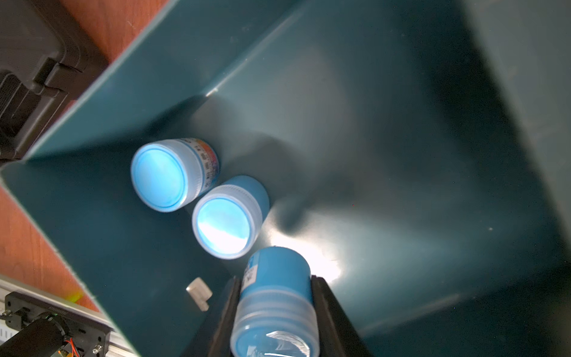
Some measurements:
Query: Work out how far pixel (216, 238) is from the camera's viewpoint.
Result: 10.4 cm
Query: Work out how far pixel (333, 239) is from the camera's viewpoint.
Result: 13.8 cm
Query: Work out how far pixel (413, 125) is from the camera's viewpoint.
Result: 11.8 cm
